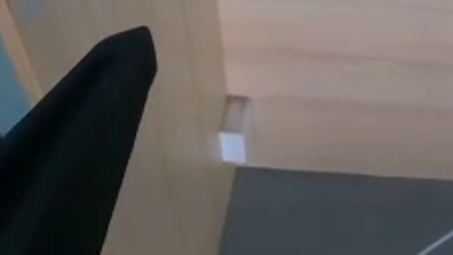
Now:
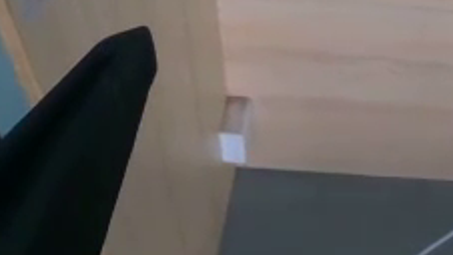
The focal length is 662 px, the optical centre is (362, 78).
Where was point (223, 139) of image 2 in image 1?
[223, 139]
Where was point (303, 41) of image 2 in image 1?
[304, 40]
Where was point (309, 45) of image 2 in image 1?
[310, 44]
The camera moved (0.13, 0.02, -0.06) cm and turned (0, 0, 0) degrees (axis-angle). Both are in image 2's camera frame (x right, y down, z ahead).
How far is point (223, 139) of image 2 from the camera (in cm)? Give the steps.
In image 1: (223, 139)
Lens distortion: small
With the camera's turn undone = (223, 139) rotated by (0, 0, 0) degrees = (223, 139)
Disparity in x = 223 - 223 = 0 px, too small to triangulate
Estimated depth ~ 99.0 cm
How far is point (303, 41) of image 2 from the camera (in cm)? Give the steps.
In image 1: (304, 40)
Lens distortion: small
With the camera's turn undone = (304, 40) rotated by (0, 0, 0) degrees = (304, 40)
Disparity in x = 304 - 303 = 1 px, too small to triangulate
Estimated depth ~ 92.0 cm
